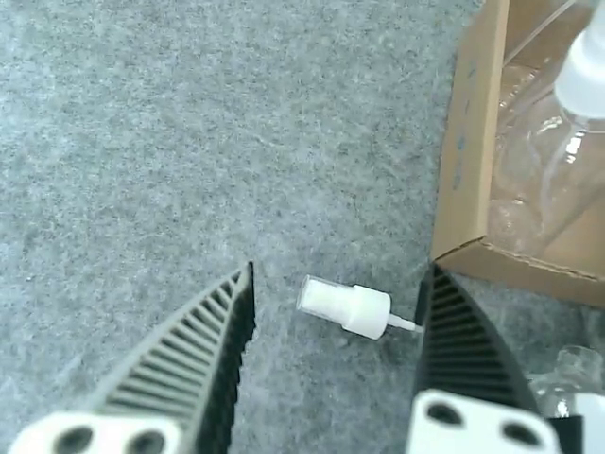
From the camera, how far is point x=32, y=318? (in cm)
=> 22.2 cm
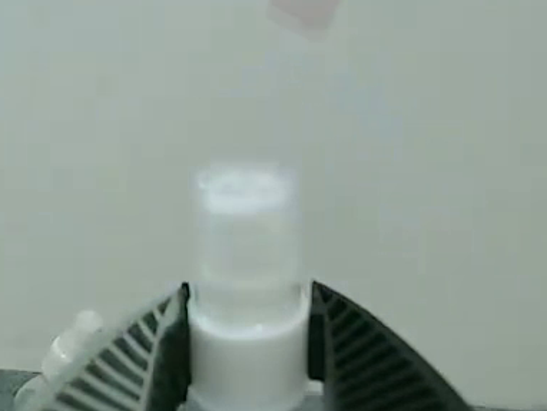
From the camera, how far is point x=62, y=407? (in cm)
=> 9.0 cm
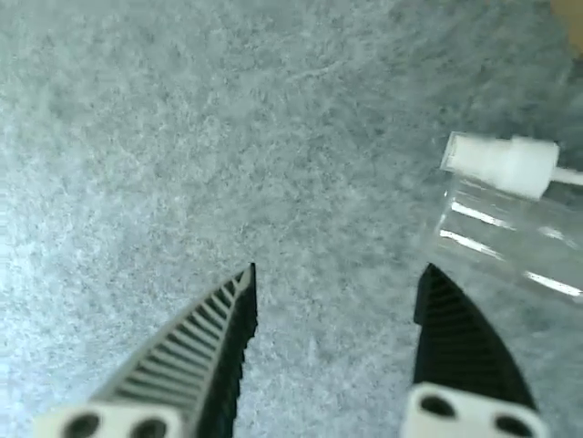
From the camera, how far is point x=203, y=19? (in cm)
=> 26.6 cm
